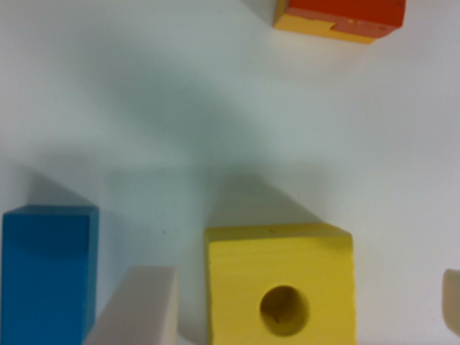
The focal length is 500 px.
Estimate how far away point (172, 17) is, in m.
0.199
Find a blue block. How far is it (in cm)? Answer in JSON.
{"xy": [51, 242], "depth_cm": 16.9}
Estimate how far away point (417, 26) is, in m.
0.203
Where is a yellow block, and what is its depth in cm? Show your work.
Location: (281, 282)
Edges: (208, 287), (354, 283)
Apparent span = √((354 - 208)² + (287 - 283)²) = 146 px
Physical span ≈ 5.0 cm
Distance = focal length · physical span / apparent span = 500 · 5.0 / 146 = 17.1 cm
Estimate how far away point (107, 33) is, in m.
0.198
